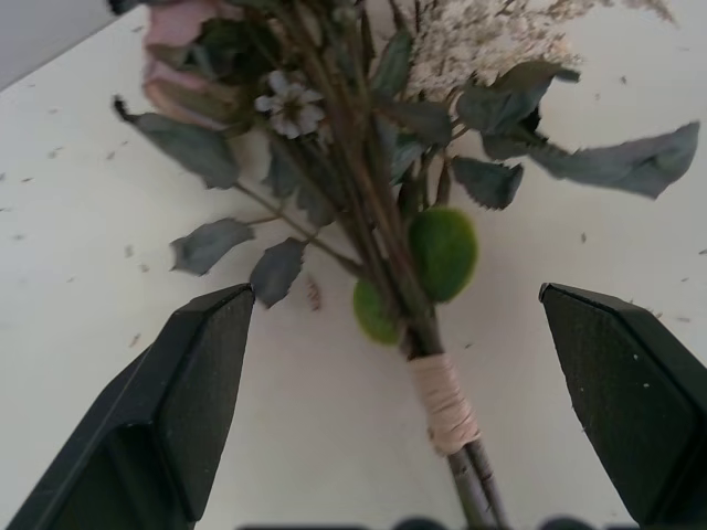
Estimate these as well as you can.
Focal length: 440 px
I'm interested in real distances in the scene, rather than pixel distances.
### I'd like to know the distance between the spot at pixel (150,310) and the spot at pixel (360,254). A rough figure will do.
I get 8 cm.

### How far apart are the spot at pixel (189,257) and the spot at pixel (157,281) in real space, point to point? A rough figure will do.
It's about 2 cm.

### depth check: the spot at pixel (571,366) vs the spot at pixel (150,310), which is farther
It would be the spot at pixel (150,310).

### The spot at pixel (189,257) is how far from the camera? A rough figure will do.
It's roughly 16 cm from the lens.

